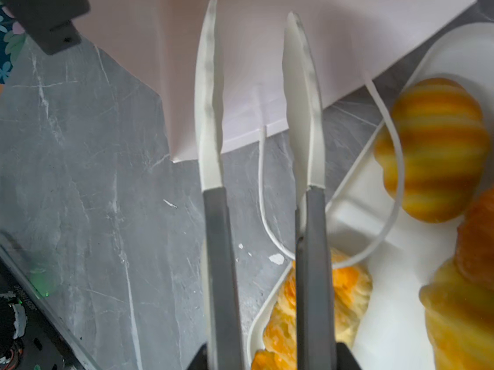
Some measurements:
Straight-line distance from the fingertips of the gripper to the paler ridged loaf @ (492,368): greater than 0.3 metres?
Answer:
No
Which side should the gripper move toward to decrease its distance from the striped yellow roll @ (432,149)?
Answer:
right
The striped yellow roll @ (432,149) is the goal: which vertical direction on screen gets the paler ridged loaf @ (492,368) there?
Answer:
up
Would the gripper fingertips undershoot the striped yellow roll @ (432,149) given a forward move of 0.05 metres?
Answer:
Yes
